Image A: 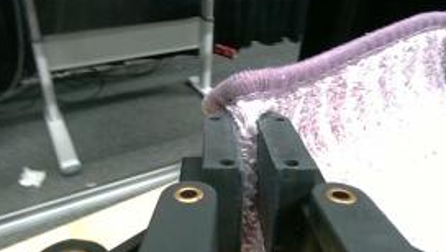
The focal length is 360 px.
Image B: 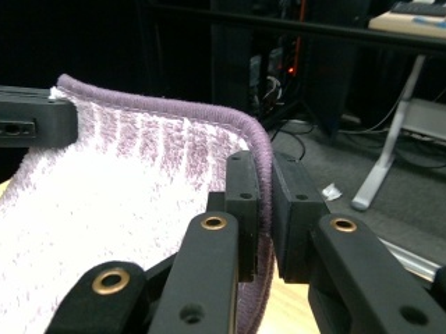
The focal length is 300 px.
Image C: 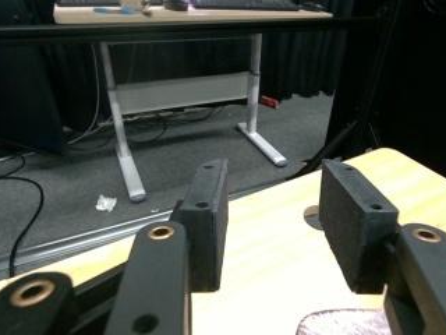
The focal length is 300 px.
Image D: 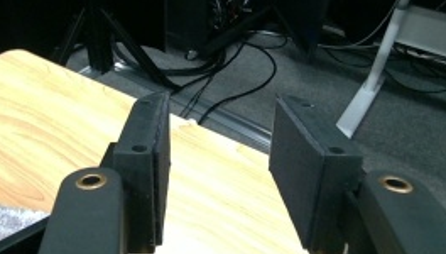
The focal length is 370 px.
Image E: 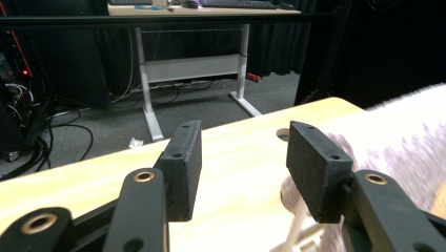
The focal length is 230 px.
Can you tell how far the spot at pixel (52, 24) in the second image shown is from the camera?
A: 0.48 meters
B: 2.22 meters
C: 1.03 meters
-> C: 1.03 meters
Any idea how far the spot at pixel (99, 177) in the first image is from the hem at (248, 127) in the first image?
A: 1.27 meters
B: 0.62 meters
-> A: 1.27 meters
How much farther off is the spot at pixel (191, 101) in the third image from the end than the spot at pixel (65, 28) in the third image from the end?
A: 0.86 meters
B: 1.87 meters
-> A: 0.86 meters
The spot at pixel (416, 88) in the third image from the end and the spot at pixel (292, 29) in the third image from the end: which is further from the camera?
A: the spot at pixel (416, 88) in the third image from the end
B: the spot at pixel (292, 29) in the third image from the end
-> A: the spot at pixel (416, 88) in the third image from the end
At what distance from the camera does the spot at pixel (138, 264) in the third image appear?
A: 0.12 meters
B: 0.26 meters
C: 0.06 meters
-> C: 0.06 meters
